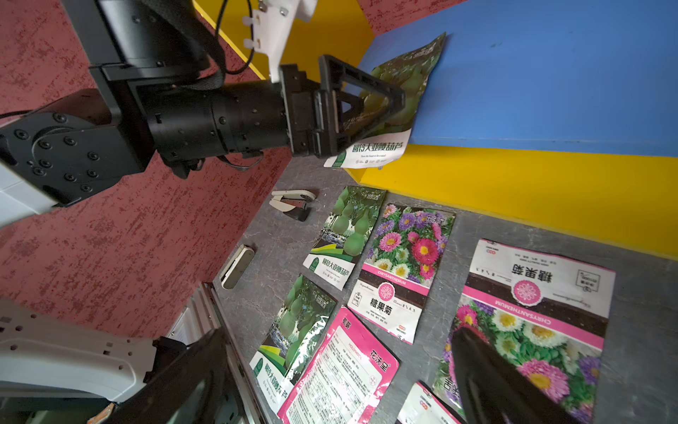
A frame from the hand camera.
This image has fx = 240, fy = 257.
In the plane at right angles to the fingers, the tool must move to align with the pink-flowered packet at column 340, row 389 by zero inches to the right and ten inches down.
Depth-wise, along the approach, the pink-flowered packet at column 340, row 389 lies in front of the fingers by five inches.
